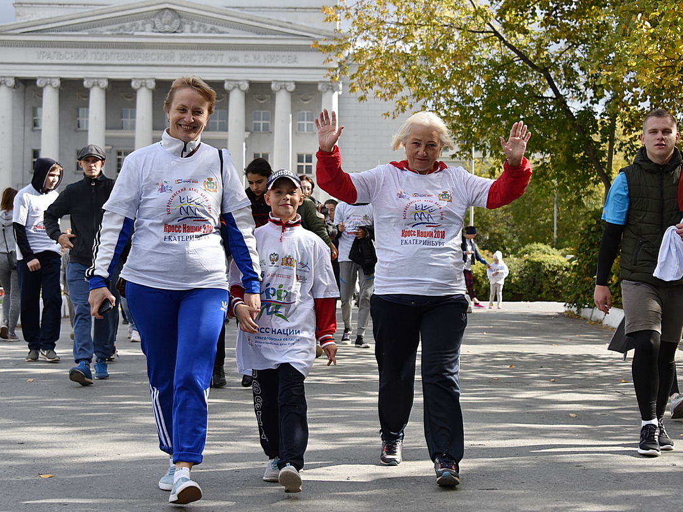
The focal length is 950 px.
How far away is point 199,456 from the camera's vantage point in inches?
170

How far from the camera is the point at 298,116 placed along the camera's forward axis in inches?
2523

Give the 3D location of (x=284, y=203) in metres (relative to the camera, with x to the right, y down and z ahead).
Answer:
(-0.31, -0.28, 5.13)

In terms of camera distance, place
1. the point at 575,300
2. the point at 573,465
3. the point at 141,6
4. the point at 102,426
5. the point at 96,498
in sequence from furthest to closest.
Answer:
the point at 141,6 → the point at 575,300 → the point at 102,426 → the point at 573,465 → the point at 96,498

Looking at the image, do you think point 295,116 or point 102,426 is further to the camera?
point 295,116

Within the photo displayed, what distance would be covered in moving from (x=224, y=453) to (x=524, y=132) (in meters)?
2.51

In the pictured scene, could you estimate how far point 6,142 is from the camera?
60125 millimetres

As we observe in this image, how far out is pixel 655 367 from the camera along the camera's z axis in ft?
18.7

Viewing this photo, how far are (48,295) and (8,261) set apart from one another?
3173 mm

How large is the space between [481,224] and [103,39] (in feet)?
86.2

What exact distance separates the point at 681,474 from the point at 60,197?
233 inches

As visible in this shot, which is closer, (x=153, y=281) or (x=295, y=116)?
(x=153, y=281)

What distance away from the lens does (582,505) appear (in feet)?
14.1

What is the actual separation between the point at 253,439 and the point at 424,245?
182 cm

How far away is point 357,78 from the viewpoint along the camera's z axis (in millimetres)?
21404

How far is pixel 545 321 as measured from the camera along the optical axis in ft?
59.4

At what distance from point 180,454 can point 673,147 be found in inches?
141

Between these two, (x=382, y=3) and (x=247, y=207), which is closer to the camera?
(x=247, y=207)

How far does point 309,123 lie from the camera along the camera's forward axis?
6374 centimetres

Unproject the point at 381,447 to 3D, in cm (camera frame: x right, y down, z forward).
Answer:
(24, 115, 568)

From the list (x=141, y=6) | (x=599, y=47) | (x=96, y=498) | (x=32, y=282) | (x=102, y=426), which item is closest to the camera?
(x=96, y=498)

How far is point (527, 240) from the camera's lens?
189 ft

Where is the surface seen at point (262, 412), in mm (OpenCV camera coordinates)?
(-405, 803, 4848)
